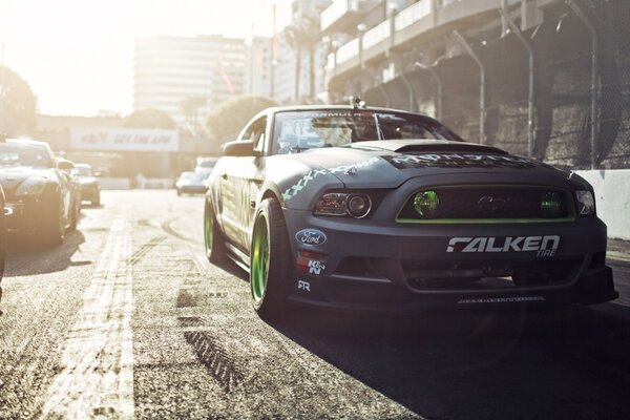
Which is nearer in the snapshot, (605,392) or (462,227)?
(605,392)

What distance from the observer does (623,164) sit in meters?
9.48

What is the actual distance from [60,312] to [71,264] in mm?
2557

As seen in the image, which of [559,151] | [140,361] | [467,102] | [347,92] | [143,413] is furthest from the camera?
[347,92]

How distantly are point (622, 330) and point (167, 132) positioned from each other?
67.2m

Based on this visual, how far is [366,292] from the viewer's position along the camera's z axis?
11.7 ft

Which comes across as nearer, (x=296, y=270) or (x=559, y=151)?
(x=296, y=270)

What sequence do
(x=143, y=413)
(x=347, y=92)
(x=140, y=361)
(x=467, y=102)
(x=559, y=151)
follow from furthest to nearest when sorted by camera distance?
(x=347, y=92), (x=467, y=102), (x=559, y=151), (x=140, y=361), (x=143, y=413)

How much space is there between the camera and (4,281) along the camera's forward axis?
19.0ft

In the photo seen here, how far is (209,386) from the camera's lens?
118 inches

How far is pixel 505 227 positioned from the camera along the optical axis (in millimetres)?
3625

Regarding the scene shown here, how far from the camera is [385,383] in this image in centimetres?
306

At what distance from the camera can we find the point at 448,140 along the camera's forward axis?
5.48 metres

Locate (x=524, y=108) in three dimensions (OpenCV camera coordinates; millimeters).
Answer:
(3402, -1645, 11492)

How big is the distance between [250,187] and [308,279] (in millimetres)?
1557

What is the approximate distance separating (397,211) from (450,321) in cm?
108

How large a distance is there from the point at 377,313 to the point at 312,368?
47 centimetres

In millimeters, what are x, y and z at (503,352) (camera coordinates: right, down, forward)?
(962, 726, 3611)

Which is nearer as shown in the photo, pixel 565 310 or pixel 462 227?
pixel 462 227

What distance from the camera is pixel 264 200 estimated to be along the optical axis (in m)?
4.54

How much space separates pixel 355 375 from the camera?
318 cm

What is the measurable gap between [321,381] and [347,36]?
46265 millimetres

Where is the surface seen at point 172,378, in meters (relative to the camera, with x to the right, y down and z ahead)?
(-0.63, 0.74, 3.12)
